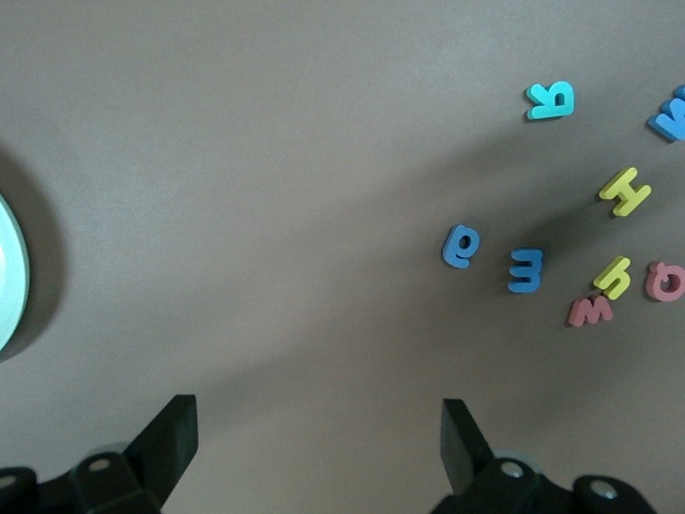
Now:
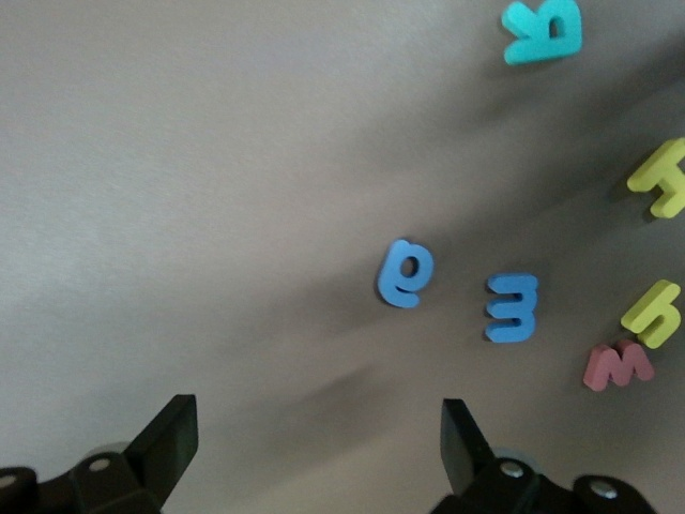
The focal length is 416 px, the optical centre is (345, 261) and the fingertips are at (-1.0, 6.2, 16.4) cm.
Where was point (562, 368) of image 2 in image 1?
[555, 312]
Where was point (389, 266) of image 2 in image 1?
[451, 241]
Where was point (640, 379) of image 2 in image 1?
[604, 319]
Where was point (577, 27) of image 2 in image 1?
[571, 99]
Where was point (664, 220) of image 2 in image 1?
[621, 217]
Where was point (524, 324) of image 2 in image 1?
[533, 281]
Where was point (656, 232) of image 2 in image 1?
[616, 225]
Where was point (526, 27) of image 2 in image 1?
[541, 98]
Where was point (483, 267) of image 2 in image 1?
[509, 243]
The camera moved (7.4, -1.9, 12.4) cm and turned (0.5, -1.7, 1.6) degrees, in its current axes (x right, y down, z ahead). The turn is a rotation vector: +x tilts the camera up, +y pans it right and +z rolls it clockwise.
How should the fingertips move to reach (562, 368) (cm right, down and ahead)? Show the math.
In image 1: (555, 312)
Lens distortion: small
Without the rotation = (555, 312) rotated by (-0.5, 1.7, -1.6) degrees = (572, 310)
Shift in y = 310 - 368 = -58 px
Pixels from centre = 310 - 261 = 49 px
Depth = (focal length * move down - pixels from centre * move ahead) / shift = (416 * (-1.9) - 49 * 12.4) / (-58) = (-790.4 - 607.6) / (-58) = -1398 / (-58) = 24.1 cm
Right of the camera: about 12.7 cm
Down from the camera: about 6.3 cm
From the fingertips = (right, down, depth) - fingertips = (12.7, 6.3, 24.1) - (-1.0, 6.2, 16.4) = (13.7, 0.1, 7.7) cm
Is that point where the fingertips would close? no
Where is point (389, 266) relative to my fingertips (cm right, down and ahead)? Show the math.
In image 1: (451, 241)
Lens distortion: small
Without the rotation = (451, 241) rotated by (-0.5, 1.7, -1.6) degrees = (464, 241)
Shift in x = 464 - 389 = 75 px
Pixels from centre = 464 - 345 = 119 px
Depth = (focal length * move right - pixels from centre * move ahead) / shift = (416 * 7.4 - 119 * 12.4) / 75 = (3078.4 - 1475.6) / 75 = 1602.8 / 75 = 21.4 cm
Right of the camera = (x - centre x) * depth / focal length = (389 - 345) * 21.4 / 416 = 2.3 cm
Down from the camera = (y - centre y) * depth / focal length = (266 - 261) * 21.4 / 416 = 0.3 cm
From the fingertips = (right, down, depth) - fingertips = (2.3, 0.3, 21.4) - (-1.0, 6.2, 16.4) = (3.3, -5.9, 5.0) cm
Is that point where the fingertips would close? no
